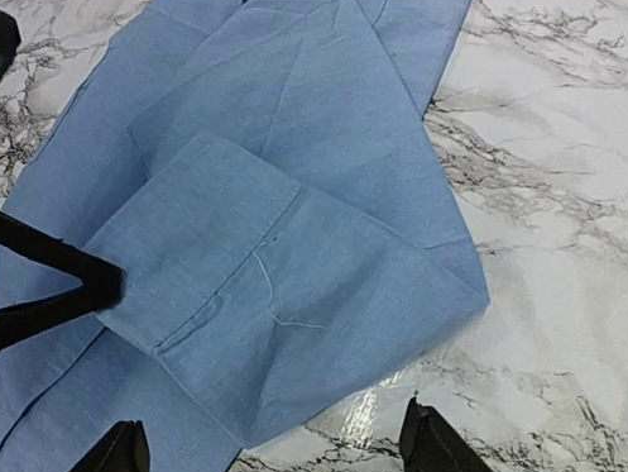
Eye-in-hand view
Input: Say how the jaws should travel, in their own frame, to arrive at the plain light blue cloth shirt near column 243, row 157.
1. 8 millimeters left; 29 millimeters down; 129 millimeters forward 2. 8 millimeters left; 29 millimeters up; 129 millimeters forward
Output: 2
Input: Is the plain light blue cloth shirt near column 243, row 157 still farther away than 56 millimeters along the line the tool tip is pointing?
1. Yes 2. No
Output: 1
